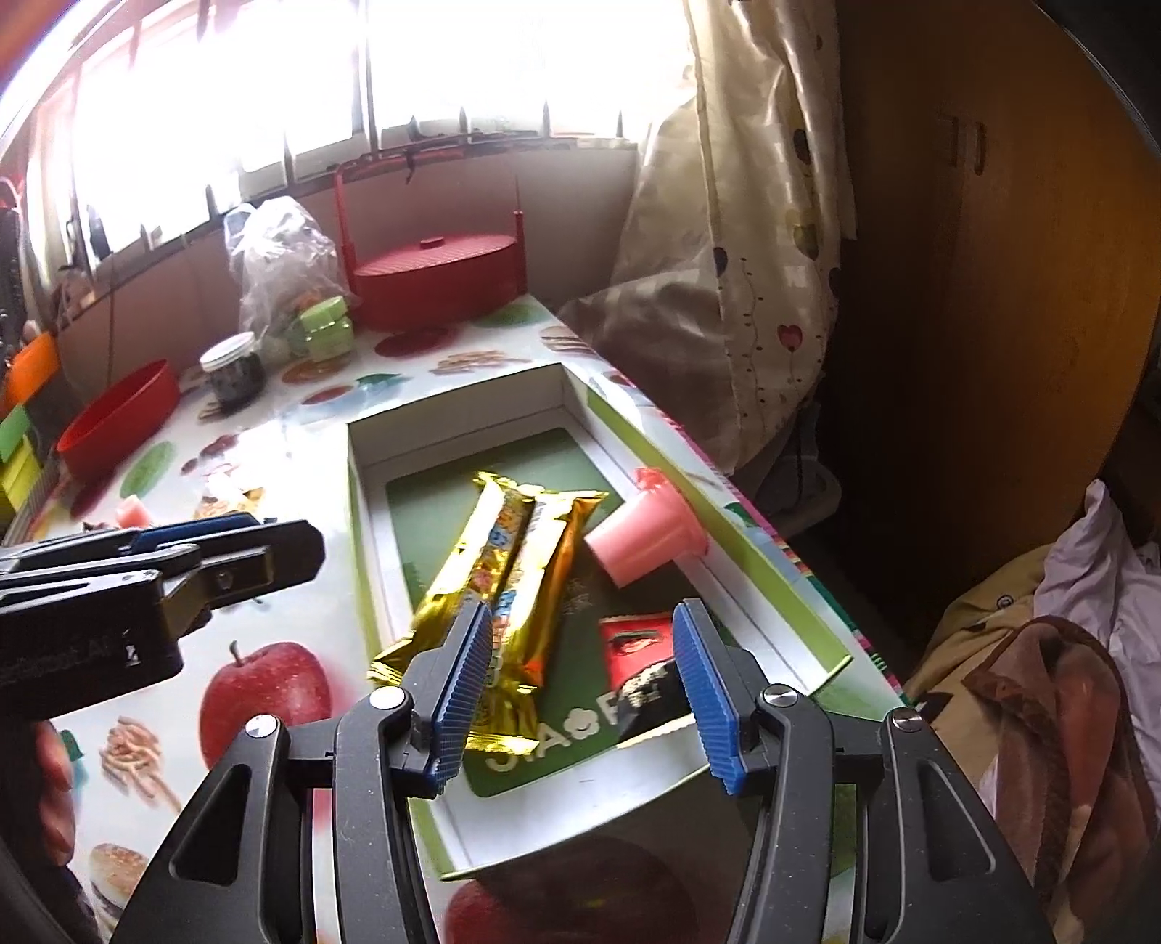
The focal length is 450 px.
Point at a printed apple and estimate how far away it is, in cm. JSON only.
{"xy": [280, 680], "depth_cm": 16.0}
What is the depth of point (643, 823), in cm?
12.2
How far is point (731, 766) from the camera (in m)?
0.066
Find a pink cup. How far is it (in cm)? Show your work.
Position in the image: (654, 526)
Opposite edges: (598, 560), (686, 501)
Apparent size = sqrt((686 - 598)**2 + (560 - 501)**2) = 106 px
Physical size ~ 4.3 cm
Depth = focal length * physical size / apparent size = 450 * 4.3 / 106 = 18.3 cm
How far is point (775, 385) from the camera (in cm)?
57.5
